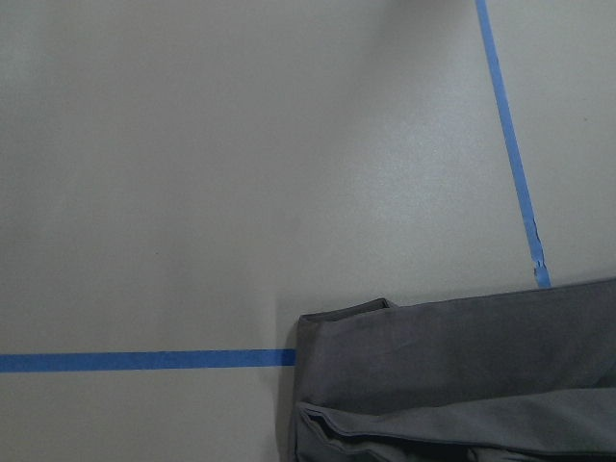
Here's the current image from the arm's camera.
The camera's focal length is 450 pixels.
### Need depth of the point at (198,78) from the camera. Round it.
~34 centimeters

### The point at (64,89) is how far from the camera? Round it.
~32 centimeters

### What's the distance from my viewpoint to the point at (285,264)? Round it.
~29 centimeters

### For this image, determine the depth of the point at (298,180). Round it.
~32 centimeters

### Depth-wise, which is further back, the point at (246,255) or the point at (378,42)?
the point at (378,42)

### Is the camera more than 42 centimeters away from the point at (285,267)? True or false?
false

